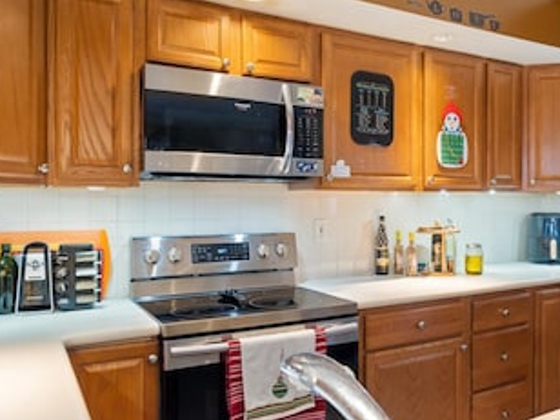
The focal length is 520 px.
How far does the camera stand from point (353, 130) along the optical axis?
8.37 ft

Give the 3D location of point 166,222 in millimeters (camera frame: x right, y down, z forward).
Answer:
(-499, 58, 2456)

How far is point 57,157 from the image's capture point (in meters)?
2.03

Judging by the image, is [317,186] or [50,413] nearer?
[50,413]

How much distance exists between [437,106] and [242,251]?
1.31 meters

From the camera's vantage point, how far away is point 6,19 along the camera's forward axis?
1.88 meters

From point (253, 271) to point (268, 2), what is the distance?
1.22 meters

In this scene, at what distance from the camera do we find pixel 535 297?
105 inches

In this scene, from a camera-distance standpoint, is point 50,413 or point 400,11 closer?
point 50,413

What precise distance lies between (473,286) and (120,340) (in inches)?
65.4

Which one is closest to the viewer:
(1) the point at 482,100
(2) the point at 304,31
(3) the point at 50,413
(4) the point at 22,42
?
(3) the point at 50,413

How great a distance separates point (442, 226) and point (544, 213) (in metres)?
0.85

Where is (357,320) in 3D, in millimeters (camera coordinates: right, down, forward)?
(336, 470, 2170)

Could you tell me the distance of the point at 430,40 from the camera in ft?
8.65

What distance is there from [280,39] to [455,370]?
5.80 ft

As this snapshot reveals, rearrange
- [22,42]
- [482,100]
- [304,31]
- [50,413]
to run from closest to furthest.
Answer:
[50,413]
[22,42]
[304,31]
[482,100]

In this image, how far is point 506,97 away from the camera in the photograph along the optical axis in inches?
116

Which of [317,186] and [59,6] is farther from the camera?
[317,186]

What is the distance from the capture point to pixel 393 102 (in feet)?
8.71

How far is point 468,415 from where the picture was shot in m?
2.48

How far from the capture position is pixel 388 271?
9.58 ft

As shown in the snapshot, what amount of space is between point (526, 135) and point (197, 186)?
197 cm

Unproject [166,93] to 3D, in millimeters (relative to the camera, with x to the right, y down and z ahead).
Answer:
(-431, -457, 2126)
